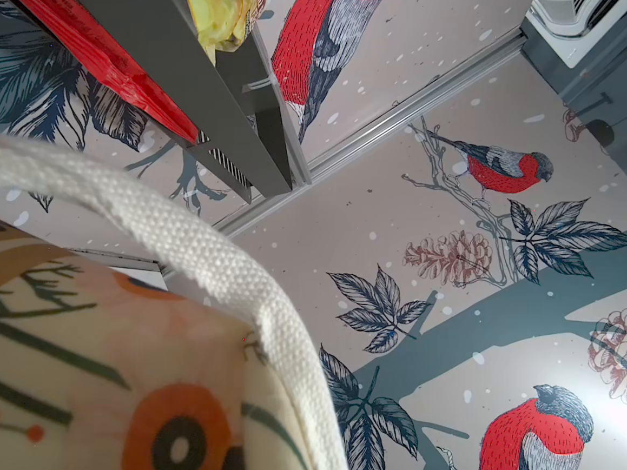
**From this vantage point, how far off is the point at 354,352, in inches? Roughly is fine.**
~34 inches

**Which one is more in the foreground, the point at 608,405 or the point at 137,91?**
The point at 137,91

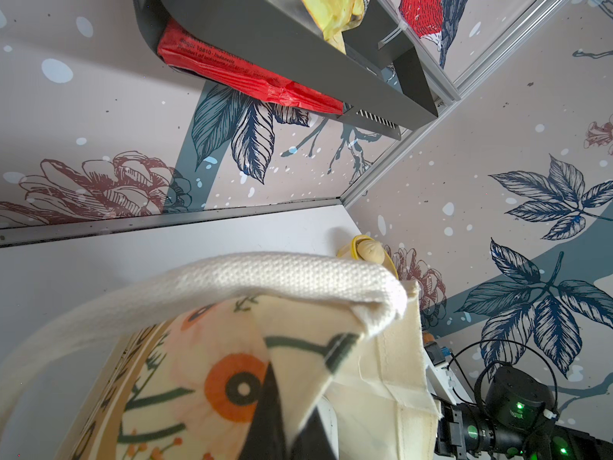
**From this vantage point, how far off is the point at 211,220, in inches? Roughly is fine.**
~21 inches

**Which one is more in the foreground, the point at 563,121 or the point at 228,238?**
The point at 228,238

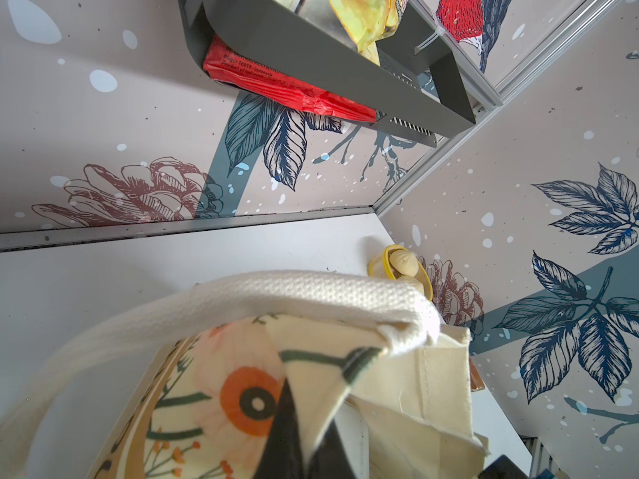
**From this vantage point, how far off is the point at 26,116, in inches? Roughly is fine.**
~10 inches

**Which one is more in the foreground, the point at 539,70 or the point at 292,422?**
The point at 292,422

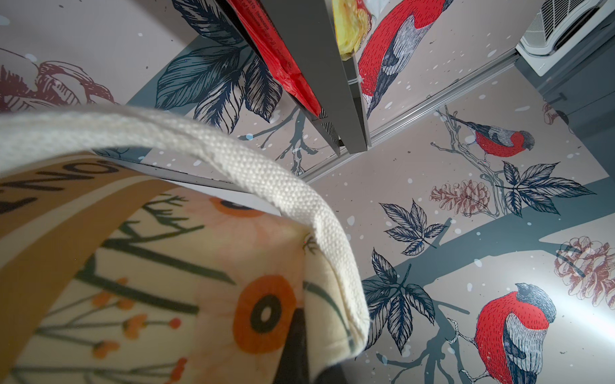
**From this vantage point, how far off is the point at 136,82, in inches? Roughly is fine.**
~13 inches

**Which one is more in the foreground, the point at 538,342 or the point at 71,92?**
The point at 71,92

